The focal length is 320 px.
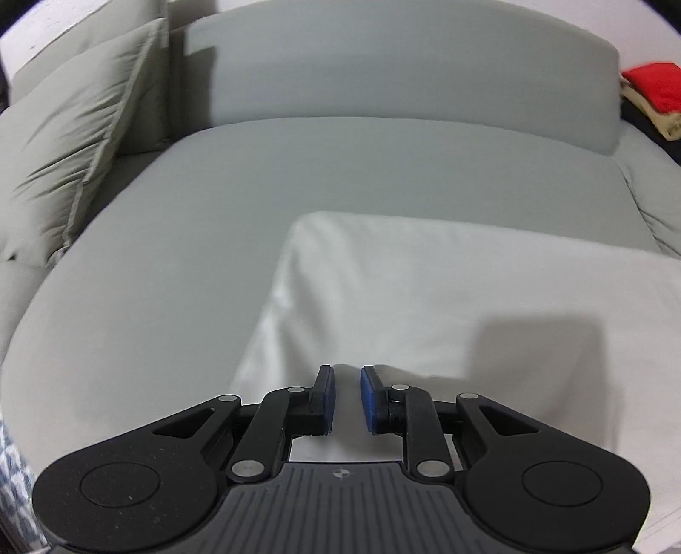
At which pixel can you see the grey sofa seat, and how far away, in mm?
(170, 255), 268 mm

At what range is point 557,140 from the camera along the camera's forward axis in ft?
1.32

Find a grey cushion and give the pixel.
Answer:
(64, 149)

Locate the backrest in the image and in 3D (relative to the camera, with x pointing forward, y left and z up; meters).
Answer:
[383,64], at (0.411, -0.065, 0.388)

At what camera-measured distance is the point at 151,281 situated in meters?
0.25

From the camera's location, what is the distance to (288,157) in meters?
0.36

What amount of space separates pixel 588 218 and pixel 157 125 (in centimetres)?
73.8

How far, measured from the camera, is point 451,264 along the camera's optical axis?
226mm

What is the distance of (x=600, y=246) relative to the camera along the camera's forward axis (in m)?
0.23

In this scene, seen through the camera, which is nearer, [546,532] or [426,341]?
[546,532]

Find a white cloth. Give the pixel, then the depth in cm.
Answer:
[425, 298], 20.4 cm

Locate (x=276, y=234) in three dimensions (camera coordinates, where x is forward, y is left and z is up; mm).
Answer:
(267, 58, 58)

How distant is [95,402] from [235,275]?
0.15 metres

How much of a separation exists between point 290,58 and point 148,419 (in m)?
0.57

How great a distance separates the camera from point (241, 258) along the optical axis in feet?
0.82

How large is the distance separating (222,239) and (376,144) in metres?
0.23

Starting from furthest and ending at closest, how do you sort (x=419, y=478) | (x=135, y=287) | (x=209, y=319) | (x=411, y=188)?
(x=411, y=188) > (x=135, y=287) > (x=209, y=319) > (x=419, y=478)

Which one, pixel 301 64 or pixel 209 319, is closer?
pixel 209 319

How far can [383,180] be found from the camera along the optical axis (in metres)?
0.31

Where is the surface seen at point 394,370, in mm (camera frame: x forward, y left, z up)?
(166, -27, -37)

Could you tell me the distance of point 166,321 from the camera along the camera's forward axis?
0.21 meters
